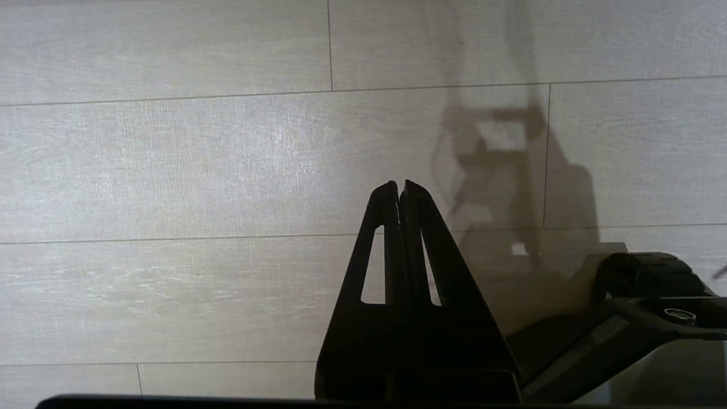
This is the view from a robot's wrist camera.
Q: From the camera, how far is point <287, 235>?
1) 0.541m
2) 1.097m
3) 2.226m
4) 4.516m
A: 1
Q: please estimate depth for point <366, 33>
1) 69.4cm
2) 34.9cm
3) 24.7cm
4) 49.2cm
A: 4
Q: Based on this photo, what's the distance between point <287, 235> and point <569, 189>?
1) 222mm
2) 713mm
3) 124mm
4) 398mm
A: 4
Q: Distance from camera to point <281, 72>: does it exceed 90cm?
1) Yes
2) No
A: 2
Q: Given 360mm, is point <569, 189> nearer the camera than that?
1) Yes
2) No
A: 2
